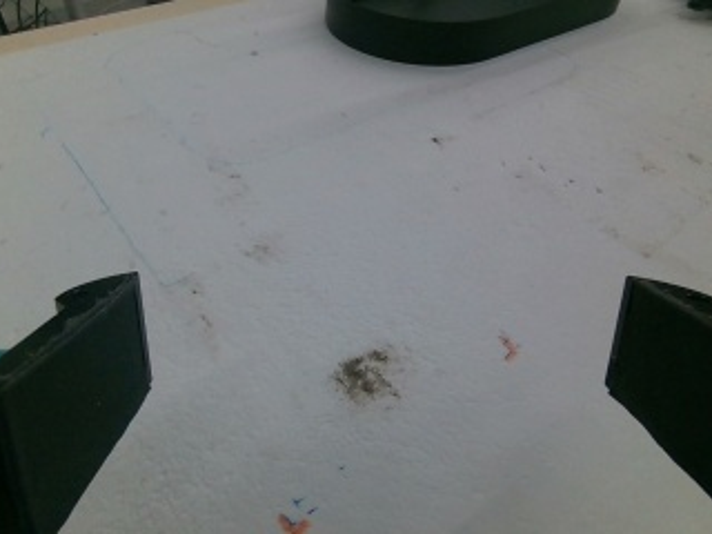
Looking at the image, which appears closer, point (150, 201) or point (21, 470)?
point (21, 470)

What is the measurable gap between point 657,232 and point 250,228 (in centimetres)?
19.2

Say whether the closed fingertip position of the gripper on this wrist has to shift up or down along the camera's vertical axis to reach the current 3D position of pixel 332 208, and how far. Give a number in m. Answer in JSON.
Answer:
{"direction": "up", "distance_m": 0.036}

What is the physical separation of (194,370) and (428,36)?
27.0 centimetres

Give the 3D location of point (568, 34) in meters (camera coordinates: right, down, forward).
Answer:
(0.170, -0.187, 0.395)

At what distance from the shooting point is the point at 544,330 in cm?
19.1

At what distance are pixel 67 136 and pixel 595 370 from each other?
28.1 cm

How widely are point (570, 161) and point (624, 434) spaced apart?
6.27 inches

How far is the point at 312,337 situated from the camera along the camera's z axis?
181 millimetres

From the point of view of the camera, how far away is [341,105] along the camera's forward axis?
297 mm

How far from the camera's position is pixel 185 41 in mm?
348

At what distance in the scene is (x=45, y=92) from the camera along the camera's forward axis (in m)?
0.288

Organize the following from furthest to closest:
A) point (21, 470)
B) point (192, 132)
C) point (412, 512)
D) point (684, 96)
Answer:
point (684, 96), point (192, 132), point (412, 512), point (21, 470)

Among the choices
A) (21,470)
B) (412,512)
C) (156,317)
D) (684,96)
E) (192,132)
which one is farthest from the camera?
(684,96)

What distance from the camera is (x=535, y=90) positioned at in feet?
1.073

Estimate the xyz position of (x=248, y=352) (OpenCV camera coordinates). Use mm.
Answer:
(-40, 31, 174)

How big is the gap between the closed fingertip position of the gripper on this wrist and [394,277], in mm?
92

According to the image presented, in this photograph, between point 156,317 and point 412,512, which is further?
point 156,317

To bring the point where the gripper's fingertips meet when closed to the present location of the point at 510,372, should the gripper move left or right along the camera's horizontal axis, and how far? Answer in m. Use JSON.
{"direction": "right", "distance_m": 0.052}

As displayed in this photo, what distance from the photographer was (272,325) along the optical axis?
0.600 ft

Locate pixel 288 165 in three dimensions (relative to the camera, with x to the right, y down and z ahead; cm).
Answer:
(-3.6, -5.3, 25.2)

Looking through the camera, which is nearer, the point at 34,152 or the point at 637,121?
the point at 34,152

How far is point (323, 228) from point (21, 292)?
0.418 ft

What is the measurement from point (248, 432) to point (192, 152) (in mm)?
162

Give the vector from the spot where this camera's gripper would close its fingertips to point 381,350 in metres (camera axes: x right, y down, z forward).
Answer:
(0.006, 0.023, 0.065)

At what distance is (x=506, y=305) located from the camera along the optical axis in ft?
0.651

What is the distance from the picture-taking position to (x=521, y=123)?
297mm
